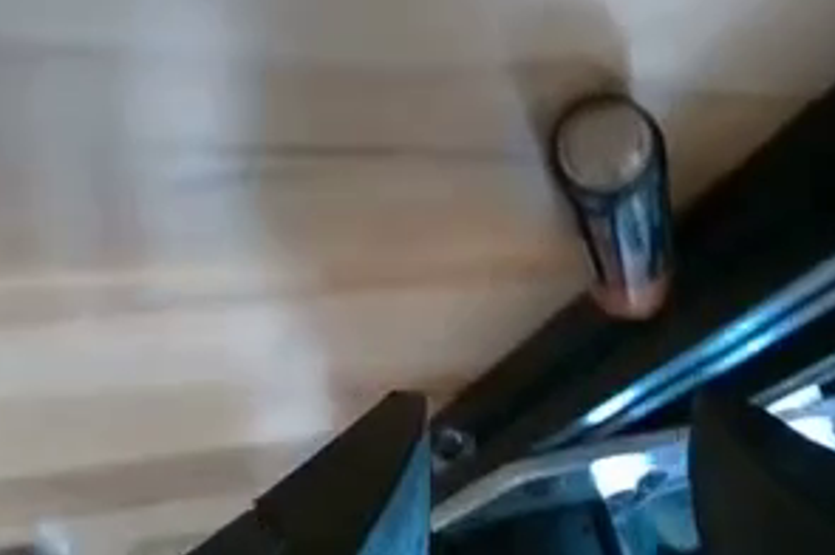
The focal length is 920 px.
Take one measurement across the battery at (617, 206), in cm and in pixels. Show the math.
Actual size ≈ 1.3 cm
Edge pixels: (576, 210), (670, 202)
Apparent size = √((670 − 576)² + (210 − 202)²) = 94 px
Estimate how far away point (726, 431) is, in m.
0.09
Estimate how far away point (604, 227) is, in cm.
11.9
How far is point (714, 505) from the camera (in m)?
0.09
